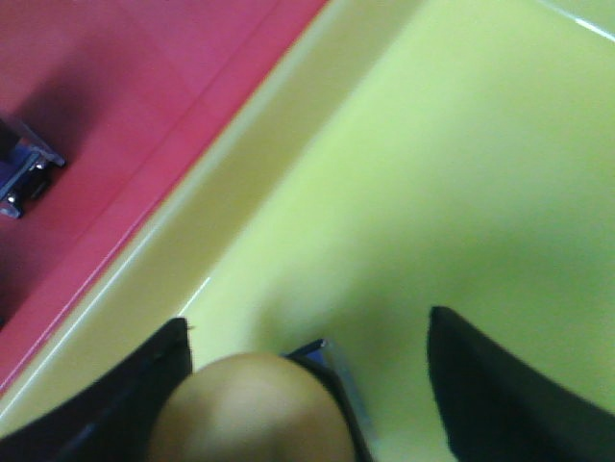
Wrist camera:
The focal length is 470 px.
Q1. the camera and the yellow button at (x=251, y=409) less than 20 cm apart? Reply YES or NO.
A1. YES

Q2. i need the depth for the point at (x=486, y=184)
[cm]
A2. Depth: 16.2 cm.

Q3. For this photo, is the yellow tray at (x=461, y=173) or the point at (x=151, y=432) closer to the camera?
A3. the point at (x=151, y=432)

Q4. Say the depth of the point at (x=442, y=231). [cm]
A4. The camera is 16.0 cm from the point at (x=442, y=231).

